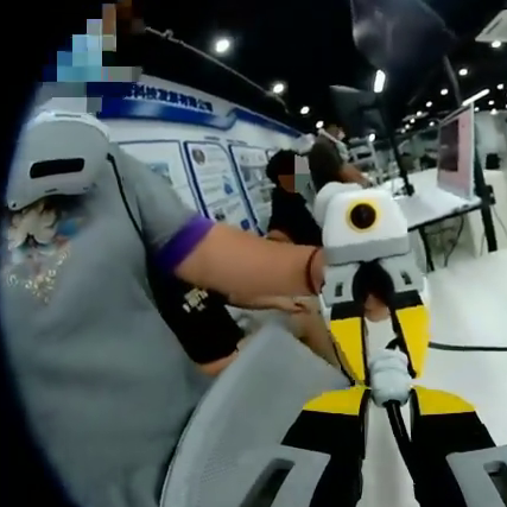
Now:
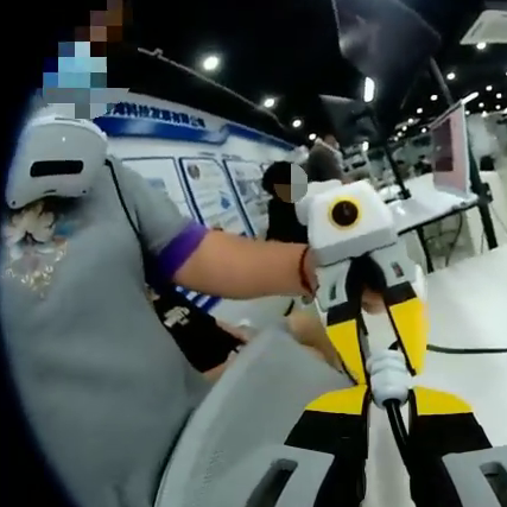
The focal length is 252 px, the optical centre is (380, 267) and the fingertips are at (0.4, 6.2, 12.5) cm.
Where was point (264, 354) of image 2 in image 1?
[264, 351]
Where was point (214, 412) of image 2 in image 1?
[216, 410]
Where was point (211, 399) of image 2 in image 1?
[213, 396]
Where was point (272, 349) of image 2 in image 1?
[272, 347]
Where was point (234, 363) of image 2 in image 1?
[235, 361]
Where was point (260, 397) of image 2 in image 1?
[260, 394]
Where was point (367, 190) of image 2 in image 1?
[385, 196]
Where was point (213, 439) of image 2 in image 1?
[214, 437]
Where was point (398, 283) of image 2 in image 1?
[405, 290]
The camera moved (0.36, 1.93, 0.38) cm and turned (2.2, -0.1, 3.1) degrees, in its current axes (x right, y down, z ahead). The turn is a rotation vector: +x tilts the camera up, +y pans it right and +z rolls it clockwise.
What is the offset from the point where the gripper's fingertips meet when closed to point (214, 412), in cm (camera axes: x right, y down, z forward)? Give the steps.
Same point in image 1: (216, 410)
Lens distortion: too large to triangulate
Depth ~ 18.6 cm
Right of the camera ~ -17.1 cm
Down from the camera ~ 14.9 cm
From the fingertips = (right, down, depth) - fingertips = (-17.1, 14.9, 18.6) - (0.4, 6.2, 12.5) = (-17.5, 8.7, 6.1) cm
Is that point where the fingertips would close? no
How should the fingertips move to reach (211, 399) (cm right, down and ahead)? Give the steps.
Same point in image 1: (213, 396)
Lens distortion: too large to triangulate
Depth ~ 19.6 cm
Right of the camera ~ -17.8 cm
Down from the camera ~ 14.0 cm
From the fingertips = (right, down, depth) - fingertips = (-17.8, 14.0, 19.6) - (0.4, 6.2, 12.5) = (-18.2, 7.8, 7.1) cm
Is that point where the fingertips would close? no
